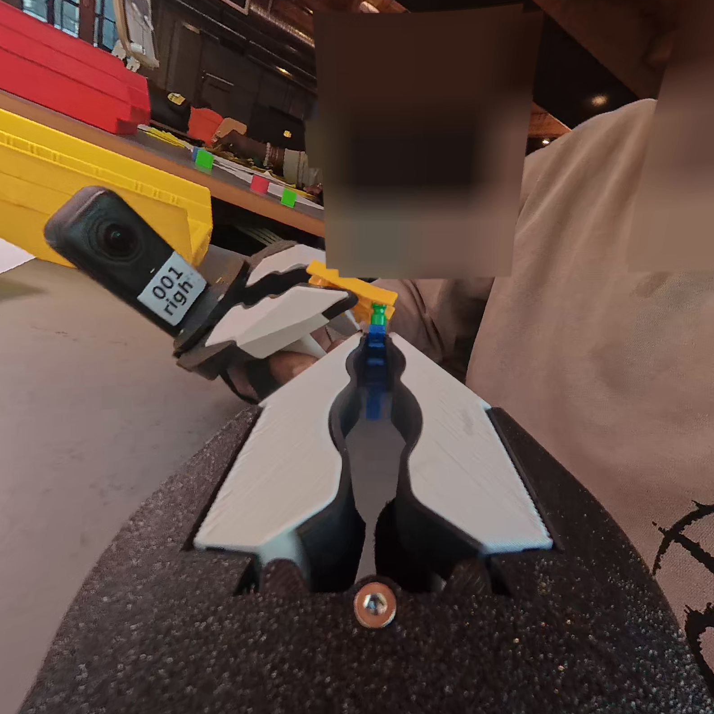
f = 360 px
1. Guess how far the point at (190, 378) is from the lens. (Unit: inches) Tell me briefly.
Along the camera's viewing axis, the point at (190, 378) is 12.6 in out.
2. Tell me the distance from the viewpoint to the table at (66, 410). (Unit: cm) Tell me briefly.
From the lens, the table at (66, 410) is about 24.2 cm away.
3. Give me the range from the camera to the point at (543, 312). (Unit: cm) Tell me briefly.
The distance between the lens and the point at (543, 312) is 30.4 cm.
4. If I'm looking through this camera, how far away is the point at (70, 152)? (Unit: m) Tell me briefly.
In this image, the depth of the point at (70, 152) is roughly 0.526 m.
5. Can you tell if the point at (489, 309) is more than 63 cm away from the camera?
No.
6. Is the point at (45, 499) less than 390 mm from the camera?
Yes.
